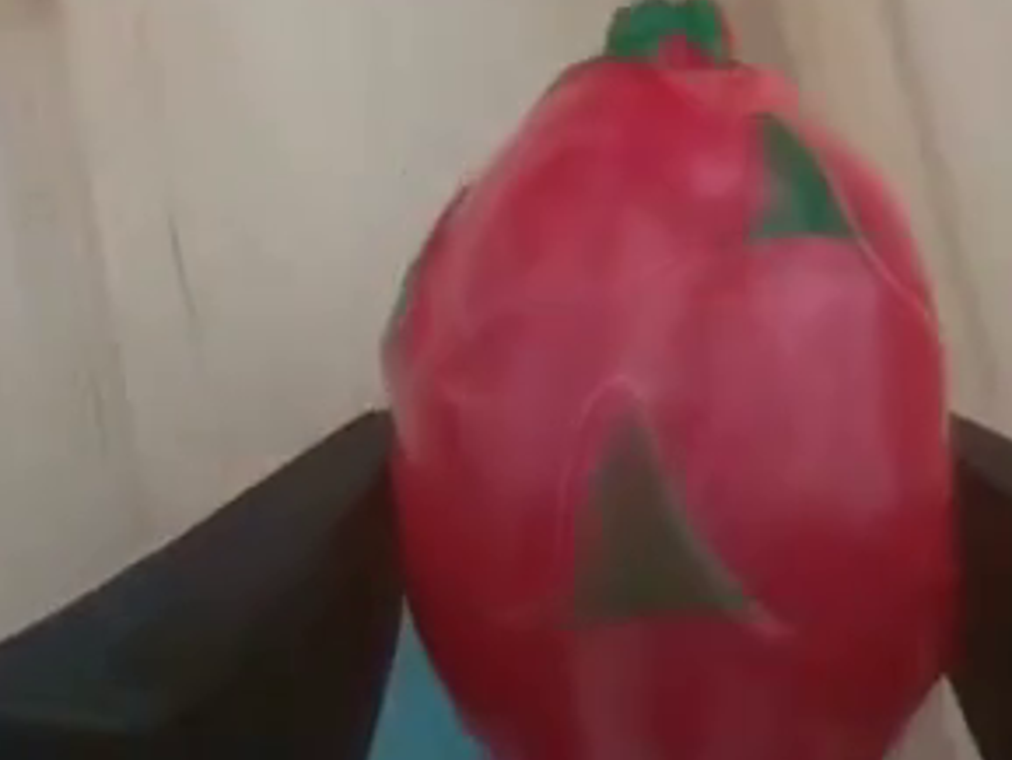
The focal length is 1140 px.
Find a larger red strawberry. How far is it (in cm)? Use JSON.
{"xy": [670, 372], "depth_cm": 8.0}
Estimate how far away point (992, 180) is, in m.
0.225
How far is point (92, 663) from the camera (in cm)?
6.0
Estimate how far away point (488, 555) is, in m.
0.085
